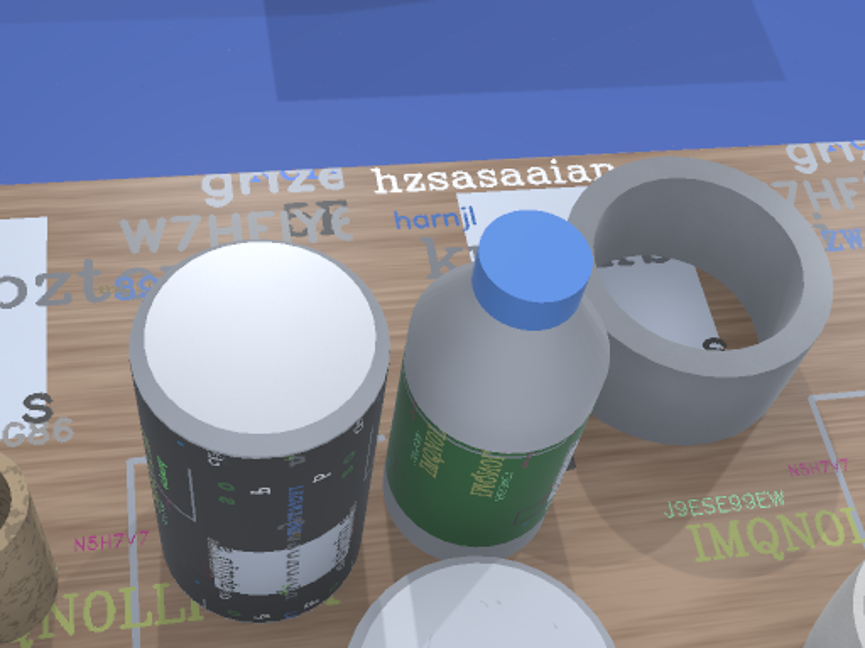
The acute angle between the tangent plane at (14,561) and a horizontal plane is 90°.
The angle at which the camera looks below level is 56°.
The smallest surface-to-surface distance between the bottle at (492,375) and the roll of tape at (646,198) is 26 millimetres.
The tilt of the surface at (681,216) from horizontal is 90°.
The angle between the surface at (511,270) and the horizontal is 0°.
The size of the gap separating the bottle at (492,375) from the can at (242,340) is 10 millimetres.
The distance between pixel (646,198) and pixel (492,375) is 160 millimetres.
